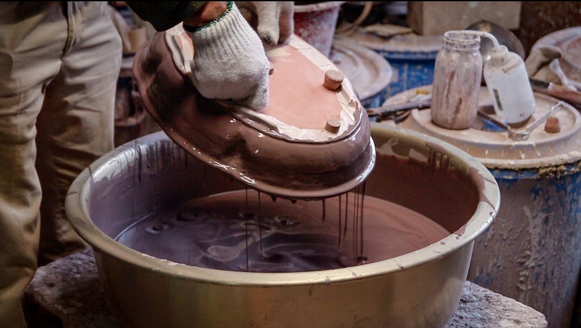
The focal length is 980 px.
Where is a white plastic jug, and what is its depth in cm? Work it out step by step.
Position in the image: (509, 85)
Edge pixels: (496, 46), (521, 123)
Apparent span = √((521 − 496)² + (123 − 46)²) = 81 px
Real span ≈ 14.4 cm
Distance = focal length × real span / apparent span = 980 × 14.4 / 81 = 174.2 cm
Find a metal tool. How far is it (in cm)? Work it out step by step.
Position in the image: (527, 127)
Edge pixels: (479, 115), (562, 107)
Apparent span = √((562 − 479)² + (115 − 107)²) = 83 px
Real span ≈ 14.4 cm
Distance = focal length × real span / apparent span = 980 × 14.4 / 83 = 170.0 cm
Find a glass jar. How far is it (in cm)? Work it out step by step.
Position in the image: (457, 82)
Edge pixels: (452, 129), (462, 32)
Apparent span = √((462 − 452)² + (129 − 32)²) = 98 px
Real span ≈ 17.3 cm
Distance = focal length × real span / apparent span = 980 × 17.3 / 98 = 173.0 cm
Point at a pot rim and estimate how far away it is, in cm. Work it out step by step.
Position in the image: (282, 278)
Edge pixels: (78, 230), (493, 217)
Apparent span = √((493 − 78)² + (230 − 217)²) = 415 px
Real span ≈ 52.7 cm
Distance = focal length × real span / apparent span = 980 × 52.7 / 415 = 124.4 cm
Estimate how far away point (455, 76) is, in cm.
173.0
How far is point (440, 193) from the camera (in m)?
1.516
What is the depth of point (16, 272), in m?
1.432
